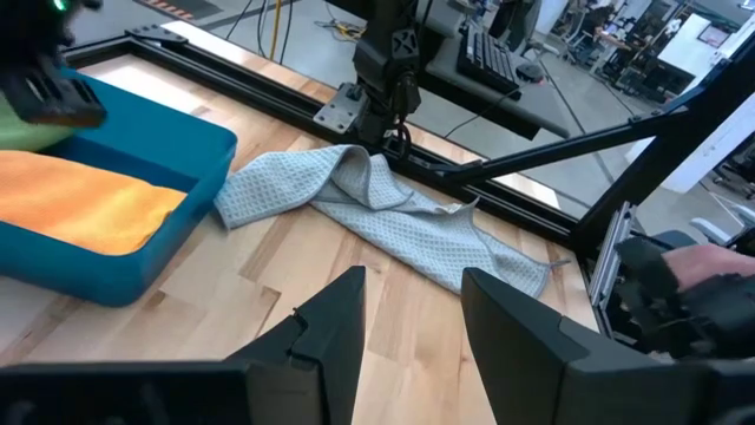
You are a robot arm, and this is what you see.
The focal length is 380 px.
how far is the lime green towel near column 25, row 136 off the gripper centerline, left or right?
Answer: Left: 30.8 centimetres.
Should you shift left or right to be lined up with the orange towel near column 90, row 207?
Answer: Left.
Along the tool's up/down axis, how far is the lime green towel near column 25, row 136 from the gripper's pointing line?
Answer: Up: 1.0 centimetres.
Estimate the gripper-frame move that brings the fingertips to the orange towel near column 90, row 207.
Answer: Left: 23.6 centimetres; down: 3.8 centimetres; forward: 18.0 centimetres.
